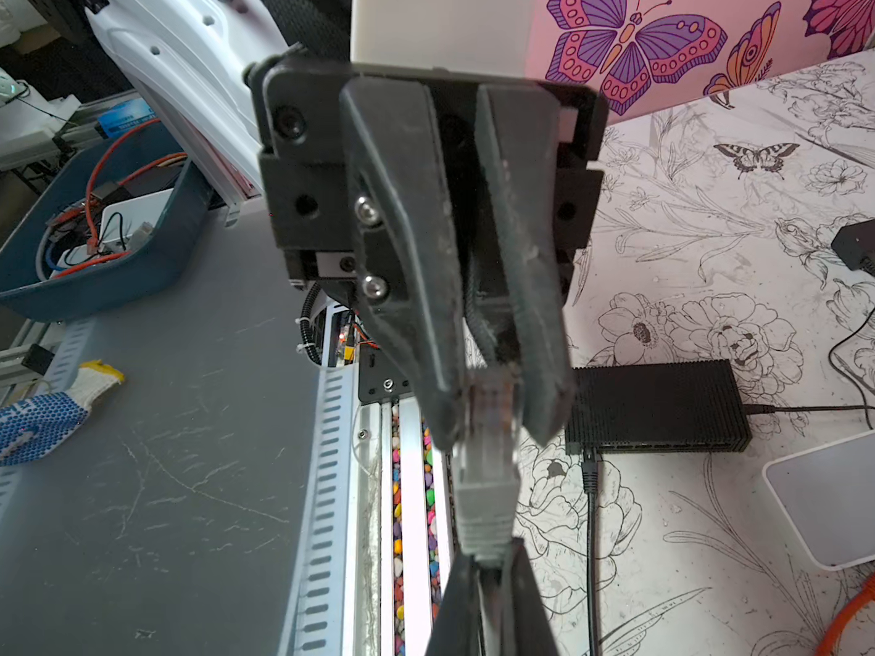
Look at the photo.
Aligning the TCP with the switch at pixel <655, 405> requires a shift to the right.
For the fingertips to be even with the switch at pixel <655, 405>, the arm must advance 21.7 centimetres.
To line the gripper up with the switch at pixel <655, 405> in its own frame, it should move 14.2 centimetres to the right and 11.6 centimetres down.
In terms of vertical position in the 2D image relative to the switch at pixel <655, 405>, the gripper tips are further down.
